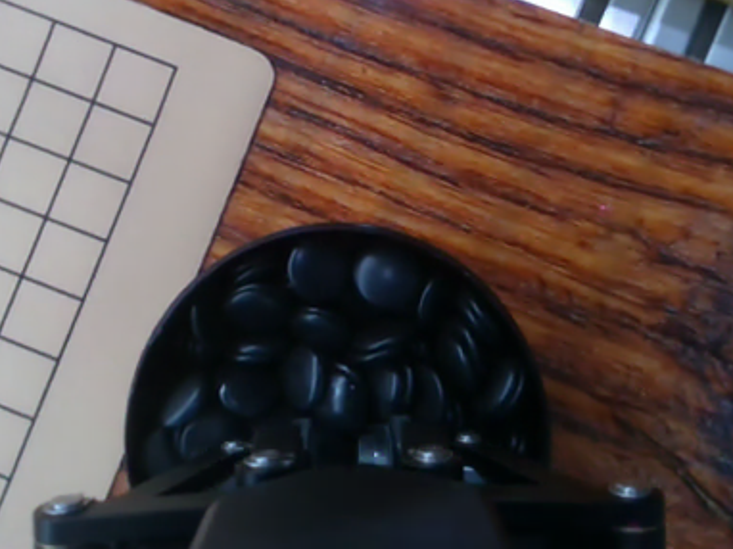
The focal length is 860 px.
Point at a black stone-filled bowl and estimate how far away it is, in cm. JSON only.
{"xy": [340, 329], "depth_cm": 27.1}
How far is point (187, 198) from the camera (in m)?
0.313
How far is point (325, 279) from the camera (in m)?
0.269
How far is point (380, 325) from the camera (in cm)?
27.0
